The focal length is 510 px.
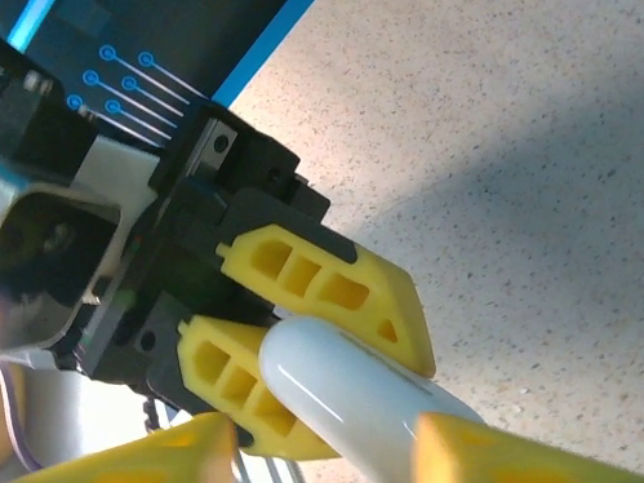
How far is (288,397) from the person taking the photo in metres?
0.121

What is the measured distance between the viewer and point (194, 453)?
0.073 metres

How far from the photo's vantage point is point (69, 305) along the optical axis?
12.7 cm

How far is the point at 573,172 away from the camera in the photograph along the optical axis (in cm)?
32.1

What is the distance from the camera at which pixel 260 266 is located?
0.467 feet

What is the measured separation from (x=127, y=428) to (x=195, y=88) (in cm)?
42.2

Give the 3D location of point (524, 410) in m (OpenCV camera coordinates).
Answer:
(0.119, 0.099, 0.293)

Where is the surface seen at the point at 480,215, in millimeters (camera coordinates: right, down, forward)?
(110, -18, 353)

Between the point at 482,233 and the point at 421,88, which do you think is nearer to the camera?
the point at 482,233

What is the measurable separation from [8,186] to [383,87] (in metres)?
0.399

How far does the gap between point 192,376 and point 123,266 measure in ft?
0.141

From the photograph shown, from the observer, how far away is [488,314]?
1.072 feet

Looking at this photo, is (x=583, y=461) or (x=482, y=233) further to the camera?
(x=482, y=233)

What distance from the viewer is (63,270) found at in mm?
119

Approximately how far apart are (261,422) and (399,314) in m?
0.048

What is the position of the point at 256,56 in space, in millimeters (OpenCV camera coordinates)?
(-82, -229, 627)

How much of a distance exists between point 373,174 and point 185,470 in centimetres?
37.7

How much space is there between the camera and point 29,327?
0.382 feet

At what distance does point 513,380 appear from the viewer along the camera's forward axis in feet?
0.995

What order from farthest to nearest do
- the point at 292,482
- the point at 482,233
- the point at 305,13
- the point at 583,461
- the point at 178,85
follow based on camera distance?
the point at 178,85 > the point at 305,13 > the point at 292,482 > the point at 482,233 > the point at 583,461

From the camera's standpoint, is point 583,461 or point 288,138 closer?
point 583,461

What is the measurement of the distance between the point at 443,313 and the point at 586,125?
0.153 metres

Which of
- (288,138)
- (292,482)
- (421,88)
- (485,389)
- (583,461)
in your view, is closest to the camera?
(583,461)
